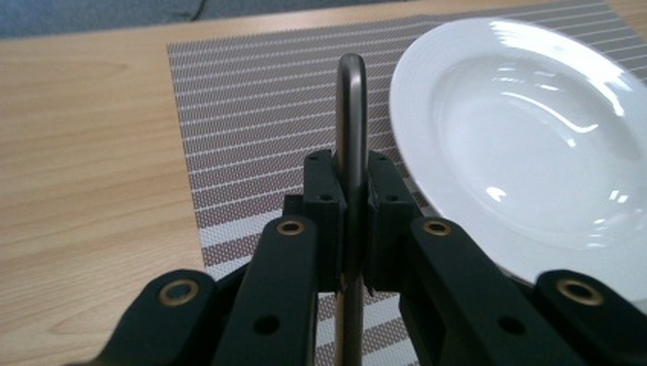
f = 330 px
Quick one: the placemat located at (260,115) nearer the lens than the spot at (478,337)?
No
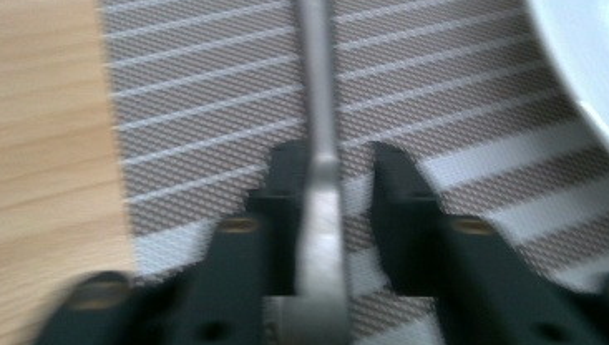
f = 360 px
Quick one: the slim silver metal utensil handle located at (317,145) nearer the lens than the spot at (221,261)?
No
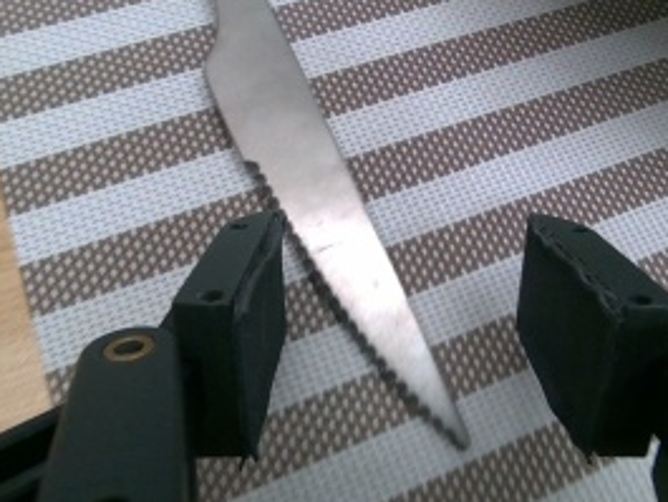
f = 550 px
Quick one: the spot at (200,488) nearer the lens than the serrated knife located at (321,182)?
Yes
